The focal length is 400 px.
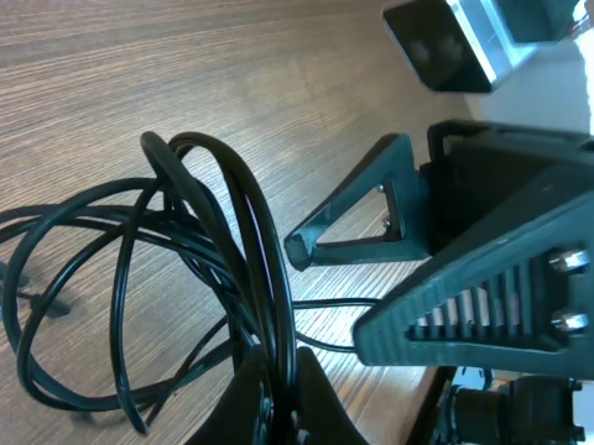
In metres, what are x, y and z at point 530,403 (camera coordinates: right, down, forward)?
(0.243, 0.189, 0.423)

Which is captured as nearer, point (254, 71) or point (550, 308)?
point (550, 308)

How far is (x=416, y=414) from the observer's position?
48.8 centimetres

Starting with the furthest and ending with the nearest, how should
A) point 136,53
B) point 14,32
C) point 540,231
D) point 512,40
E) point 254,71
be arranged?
point 254,71
point 136,53
point 14,32
point 512,40
point 540,231

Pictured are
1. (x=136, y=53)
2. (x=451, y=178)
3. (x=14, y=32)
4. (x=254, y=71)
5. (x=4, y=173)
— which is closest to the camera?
(x=451, y=178)

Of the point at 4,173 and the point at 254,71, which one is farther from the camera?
the point at 254,71

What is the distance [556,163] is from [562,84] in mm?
34

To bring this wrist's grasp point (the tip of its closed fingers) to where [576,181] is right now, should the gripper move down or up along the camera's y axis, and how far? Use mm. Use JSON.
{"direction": "up", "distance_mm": 45}

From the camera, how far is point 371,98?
56.7 cm

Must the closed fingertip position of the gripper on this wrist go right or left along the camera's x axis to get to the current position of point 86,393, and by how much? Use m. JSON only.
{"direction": "left", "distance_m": 0.130}

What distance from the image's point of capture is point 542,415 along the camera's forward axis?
40.8 centimetres

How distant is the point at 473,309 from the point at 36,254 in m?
0.249

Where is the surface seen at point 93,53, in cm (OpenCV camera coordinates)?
(-15.4, -12.8, 29.6)

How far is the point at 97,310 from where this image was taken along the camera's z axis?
26.2 cm

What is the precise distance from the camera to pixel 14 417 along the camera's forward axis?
220 mm

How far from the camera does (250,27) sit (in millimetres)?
423

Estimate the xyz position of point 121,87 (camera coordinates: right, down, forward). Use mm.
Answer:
(-137, -106, 307)

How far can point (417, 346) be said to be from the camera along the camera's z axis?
0.118 m

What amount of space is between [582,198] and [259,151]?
1.043 ft

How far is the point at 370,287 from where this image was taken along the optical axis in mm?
477

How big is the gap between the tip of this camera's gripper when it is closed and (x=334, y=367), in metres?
0.337

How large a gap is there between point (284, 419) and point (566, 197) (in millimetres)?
91

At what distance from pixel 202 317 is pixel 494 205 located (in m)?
0.233

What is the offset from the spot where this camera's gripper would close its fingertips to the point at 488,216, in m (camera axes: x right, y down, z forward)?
(0.059, -0.036, 0.021)

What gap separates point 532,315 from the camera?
123 mm

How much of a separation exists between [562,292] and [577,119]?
2.46 inches

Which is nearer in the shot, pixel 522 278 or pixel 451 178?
pixel 522 278
